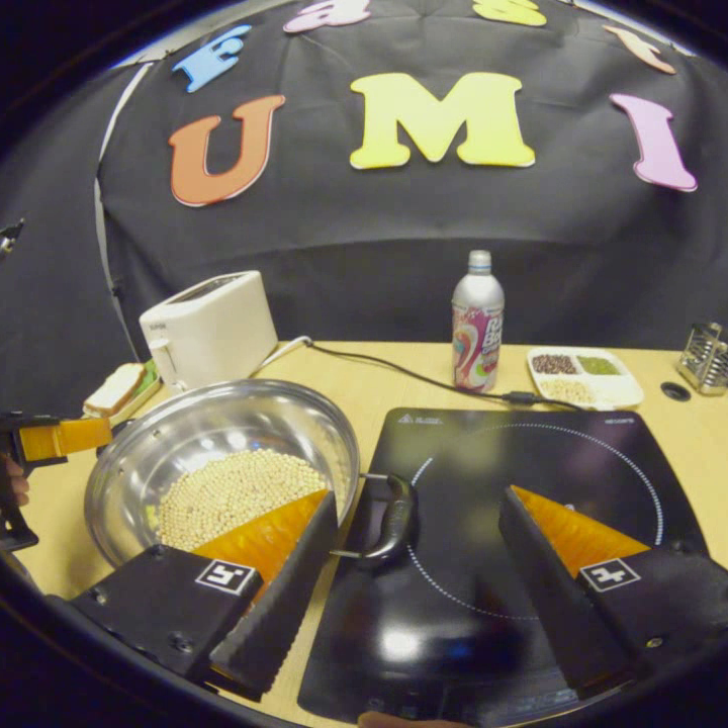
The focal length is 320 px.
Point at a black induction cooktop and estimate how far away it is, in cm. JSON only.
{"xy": [562, 465], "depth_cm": 25.5}
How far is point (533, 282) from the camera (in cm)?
61.4
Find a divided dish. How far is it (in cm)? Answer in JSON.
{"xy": [584, 374], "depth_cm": 44.0}
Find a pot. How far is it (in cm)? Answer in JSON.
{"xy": [208, 427], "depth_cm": 31.8}
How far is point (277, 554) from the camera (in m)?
0.088
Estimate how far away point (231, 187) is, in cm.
51.0
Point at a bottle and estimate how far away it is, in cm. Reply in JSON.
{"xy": [477, 322], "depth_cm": 38.9}
